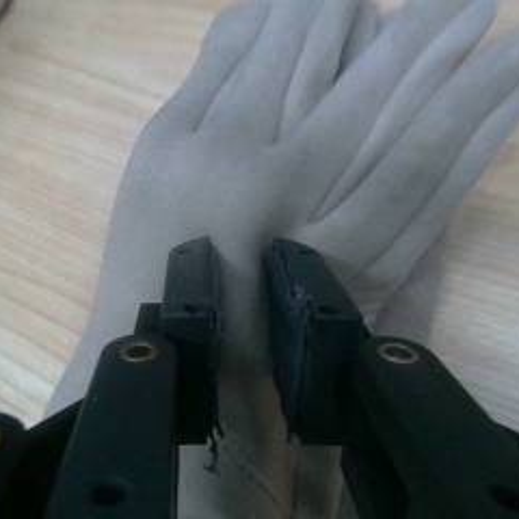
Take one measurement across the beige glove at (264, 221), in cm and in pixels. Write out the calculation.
Physical size ≈ 8.1 cm
Edges: (132, 156), (396, 286)
Size in the image = √((396 − 132)² + (286 − 156)²) = 294 px
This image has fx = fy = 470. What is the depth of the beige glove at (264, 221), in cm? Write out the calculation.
Depth = focal length × physical size ÷ size in the image = 470 × 8.1 ÷ 294 = 12.9 cm
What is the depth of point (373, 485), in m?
0.063
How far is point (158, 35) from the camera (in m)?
0.202
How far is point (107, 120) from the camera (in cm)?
18.8
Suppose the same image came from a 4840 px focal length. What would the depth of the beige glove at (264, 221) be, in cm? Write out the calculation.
Depth = focal length × physical size ÷ size in the image = 4840 × 8.1 ÷ 294 = 133.3 cm
